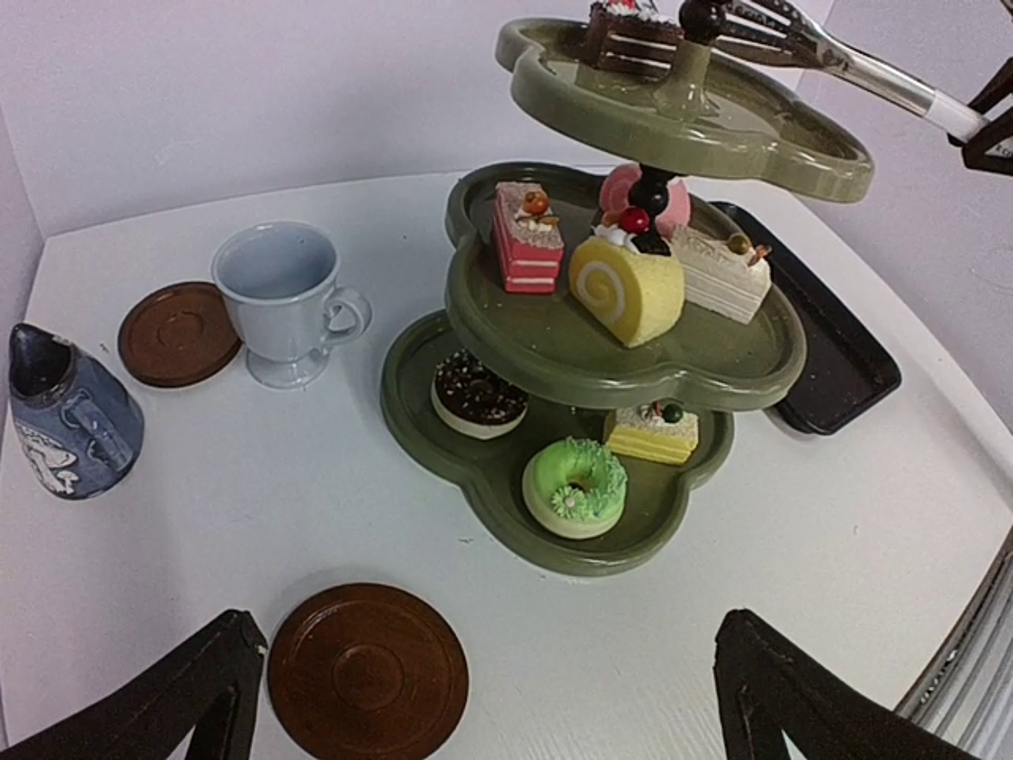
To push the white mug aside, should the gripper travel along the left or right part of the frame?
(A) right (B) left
(B) left
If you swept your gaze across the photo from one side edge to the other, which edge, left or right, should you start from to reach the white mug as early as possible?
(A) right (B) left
(B) left
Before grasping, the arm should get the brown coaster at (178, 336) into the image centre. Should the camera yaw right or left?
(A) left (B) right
(A) left
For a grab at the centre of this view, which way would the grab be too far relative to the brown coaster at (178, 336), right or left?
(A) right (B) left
(A) right
